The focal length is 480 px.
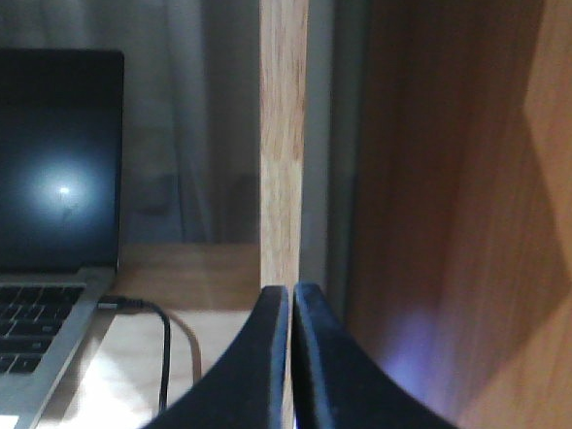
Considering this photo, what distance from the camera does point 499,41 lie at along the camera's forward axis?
33.2cm

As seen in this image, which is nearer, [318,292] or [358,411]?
[358,411]

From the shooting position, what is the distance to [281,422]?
0.204 ft

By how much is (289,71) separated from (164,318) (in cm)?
31.4

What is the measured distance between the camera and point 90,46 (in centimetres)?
55.3

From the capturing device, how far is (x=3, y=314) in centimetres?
41.6

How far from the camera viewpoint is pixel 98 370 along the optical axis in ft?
1.23

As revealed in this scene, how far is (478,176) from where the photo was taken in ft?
1.20

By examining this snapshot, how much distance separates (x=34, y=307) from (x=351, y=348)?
42.1 cm

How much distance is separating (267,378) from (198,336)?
366mm

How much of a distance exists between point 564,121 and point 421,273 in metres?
0.21

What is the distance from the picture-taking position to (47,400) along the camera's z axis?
0.34 meters

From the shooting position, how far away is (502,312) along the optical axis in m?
0.35

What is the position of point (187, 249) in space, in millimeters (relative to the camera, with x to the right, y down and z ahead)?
(-117, 42, 572)

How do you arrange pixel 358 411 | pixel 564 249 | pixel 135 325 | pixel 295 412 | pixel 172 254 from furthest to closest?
pixel 172 254, pixel 135 325, pixel 564 249, pixel 295 412, pixel 358 411

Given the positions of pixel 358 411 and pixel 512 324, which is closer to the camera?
pixel 358 411

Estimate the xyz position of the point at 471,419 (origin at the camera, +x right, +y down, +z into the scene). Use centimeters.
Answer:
(15.1, 16.8, 39.9)

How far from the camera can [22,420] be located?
318mm

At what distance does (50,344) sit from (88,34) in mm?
353

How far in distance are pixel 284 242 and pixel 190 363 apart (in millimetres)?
228

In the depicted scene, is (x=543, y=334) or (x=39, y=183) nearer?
(x=543, y=334)

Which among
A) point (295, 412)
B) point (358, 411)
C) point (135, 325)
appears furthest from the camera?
point (135, 325)

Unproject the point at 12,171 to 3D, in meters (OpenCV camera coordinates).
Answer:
(-0.277, -0.044, 0.488)
